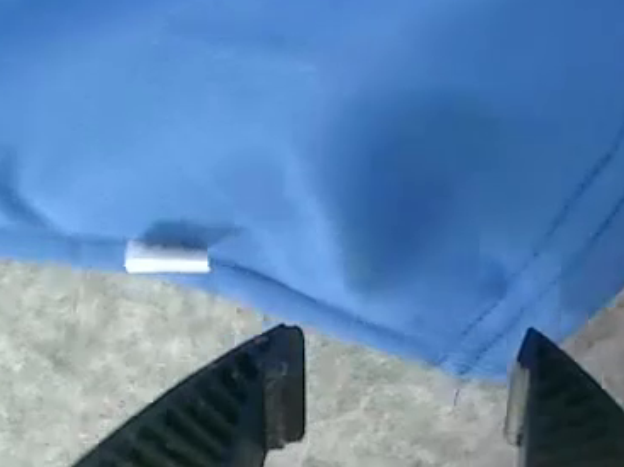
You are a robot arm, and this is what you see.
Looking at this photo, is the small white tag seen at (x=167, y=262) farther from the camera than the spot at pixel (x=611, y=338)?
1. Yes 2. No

2

